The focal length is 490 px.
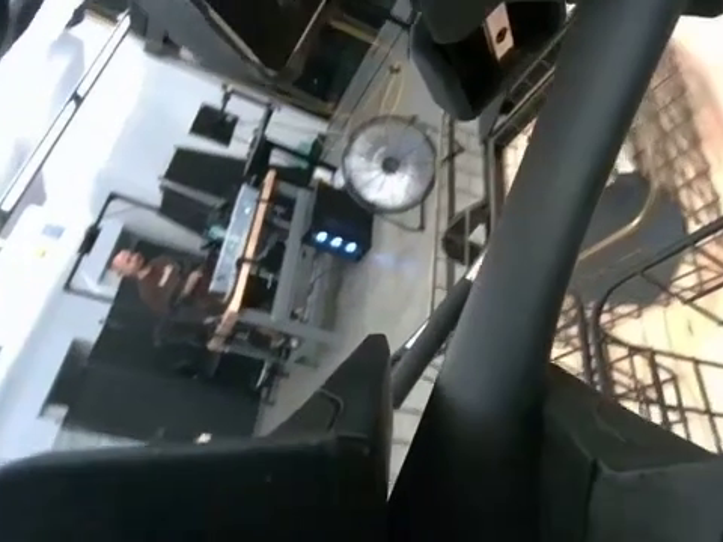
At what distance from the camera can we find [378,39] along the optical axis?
4.667 metres

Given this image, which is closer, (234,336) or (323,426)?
(323,426)

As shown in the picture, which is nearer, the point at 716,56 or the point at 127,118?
the point at 716,56

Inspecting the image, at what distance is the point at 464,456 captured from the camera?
0.082 meters

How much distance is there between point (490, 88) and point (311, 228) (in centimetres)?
345.6

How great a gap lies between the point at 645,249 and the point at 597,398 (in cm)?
34.7

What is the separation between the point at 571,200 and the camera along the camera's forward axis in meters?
0.086

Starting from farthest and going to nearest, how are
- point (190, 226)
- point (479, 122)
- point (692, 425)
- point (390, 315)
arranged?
point (190, 226) > point (390, 315) > point (479, 122) > point (692, 425)

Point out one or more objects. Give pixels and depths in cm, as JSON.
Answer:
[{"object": "handle", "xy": [530, 301], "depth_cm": 8.4}]

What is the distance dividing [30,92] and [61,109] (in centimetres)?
23.3

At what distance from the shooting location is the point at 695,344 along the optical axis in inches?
11.93

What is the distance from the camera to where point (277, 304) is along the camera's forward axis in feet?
11.634

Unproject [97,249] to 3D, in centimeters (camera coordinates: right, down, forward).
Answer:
(-211.2, -17.5, 414.8)

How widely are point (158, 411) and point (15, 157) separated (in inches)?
90.11

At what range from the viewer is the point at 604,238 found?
40.9 centimetres

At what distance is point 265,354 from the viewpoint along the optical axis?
13.231ft

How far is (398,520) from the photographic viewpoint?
3.35 inches

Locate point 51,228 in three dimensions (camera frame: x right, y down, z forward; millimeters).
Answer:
(-2419, -337, 4088)
